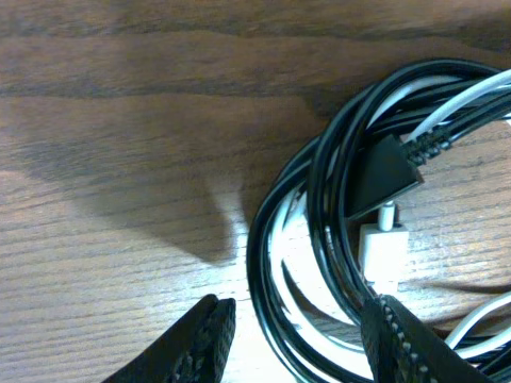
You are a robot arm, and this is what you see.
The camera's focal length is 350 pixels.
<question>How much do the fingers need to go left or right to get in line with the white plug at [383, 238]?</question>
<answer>25 mm right.</answer>
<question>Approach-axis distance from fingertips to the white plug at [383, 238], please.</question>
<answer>14 mm.</answer>
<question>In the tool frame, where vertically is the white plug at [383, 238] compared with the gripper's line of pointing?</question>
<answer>15 mm up.</answer>
